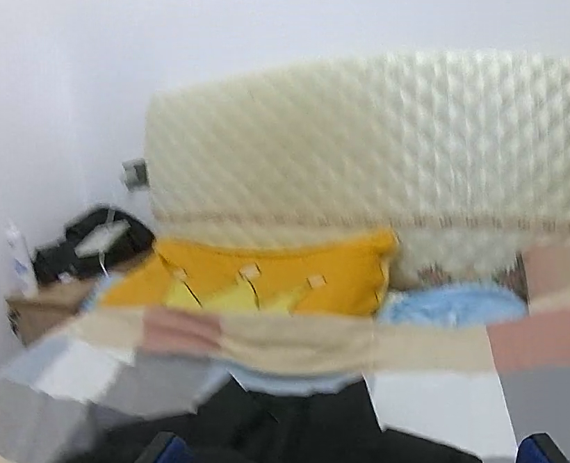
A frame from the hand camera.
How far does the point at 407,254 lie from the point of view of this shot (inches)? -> about 36.2 in
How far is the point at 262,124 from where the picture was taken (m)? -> about 1.008 m
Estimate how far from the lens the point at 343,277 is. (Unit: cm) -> about 78.8 cm
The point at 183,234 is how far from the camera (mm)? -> about 1166 mm
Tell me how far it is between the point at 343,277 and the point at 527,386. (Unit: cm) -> about 39.2 cm
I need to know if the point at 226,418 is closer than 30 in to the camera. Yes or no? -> yes
